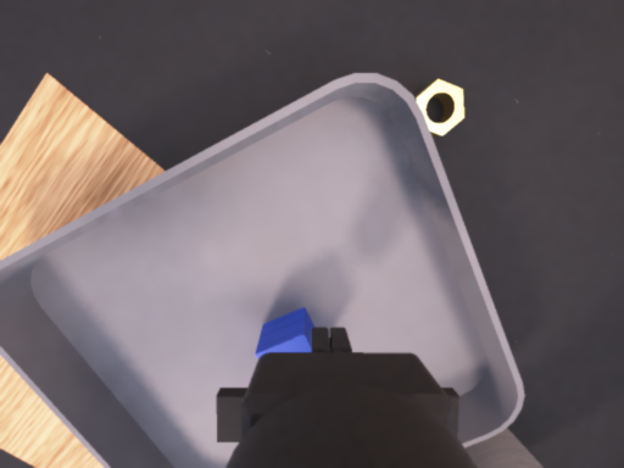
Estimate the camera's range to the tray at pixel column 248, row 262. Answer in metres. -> 0.191
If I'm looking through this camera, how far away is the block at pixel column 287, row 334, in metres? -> 0.177
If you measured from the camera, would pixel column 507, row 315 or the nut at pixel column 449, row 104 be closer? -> nut at pixel column 449, row 104
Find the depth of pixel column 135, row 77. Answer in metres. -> 0.165
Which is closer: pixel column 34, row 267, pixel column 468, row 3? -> pixel column 468, row 3
